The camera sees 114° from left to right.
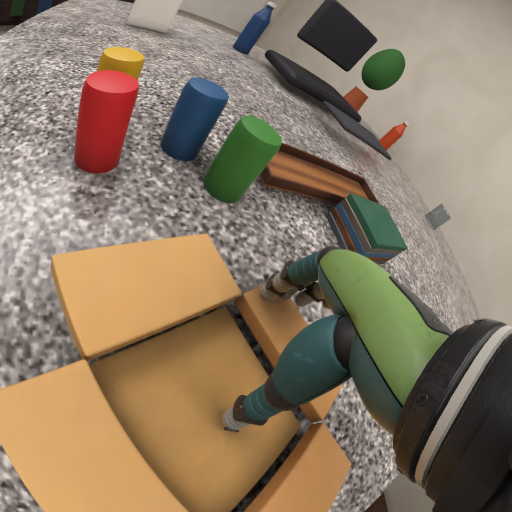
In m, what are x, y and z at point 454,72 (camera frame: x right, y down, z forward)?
(1.254, -1.160, 0.978)

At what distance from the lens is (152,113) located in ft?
1.00

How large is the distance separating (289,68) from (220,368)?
2.852ft

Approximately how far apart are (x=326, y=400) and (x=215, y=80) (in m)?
0.61

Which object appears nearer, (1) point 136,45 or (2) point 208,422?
(2) point 208,422

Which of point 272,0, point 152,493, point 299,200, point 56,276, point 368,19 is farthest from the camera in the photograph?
point 272,0

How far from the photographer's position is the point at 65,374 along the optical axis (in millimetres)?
86

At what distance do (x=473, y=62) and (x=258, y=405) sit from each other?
1995 millimetres

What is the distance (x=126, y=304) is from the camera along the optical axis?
13.1cm

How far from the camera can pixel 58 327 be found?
0.14m

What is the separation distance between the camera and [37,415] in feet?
0.22

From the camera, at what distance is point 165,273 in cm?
16.3

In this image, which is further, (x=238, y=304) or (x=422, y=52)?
(x=422, y=52)

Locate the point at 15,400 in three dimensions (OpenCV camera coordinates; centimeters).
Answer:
(-10.2, 6.1, 6.2)

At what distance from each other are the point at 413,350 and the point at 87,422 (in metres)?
0.13

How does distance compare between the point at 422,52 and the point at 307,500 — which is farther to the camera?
the point at 422,52

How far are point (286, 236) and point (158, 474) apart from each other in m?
0.28

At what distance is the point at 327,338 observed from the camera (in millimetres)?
91

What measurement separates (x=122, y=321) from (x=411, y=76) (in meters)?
2.04

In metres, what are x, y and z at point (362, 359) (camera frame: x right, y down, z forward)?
(0.036, 0.035, 0.076)

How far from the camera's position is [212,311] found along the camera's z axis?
213mm

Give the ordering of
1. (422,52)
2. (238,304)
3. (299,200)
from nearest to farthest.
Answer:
(238,304), (299,200), (422,52)

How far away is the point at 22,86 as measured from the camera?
19.5cm
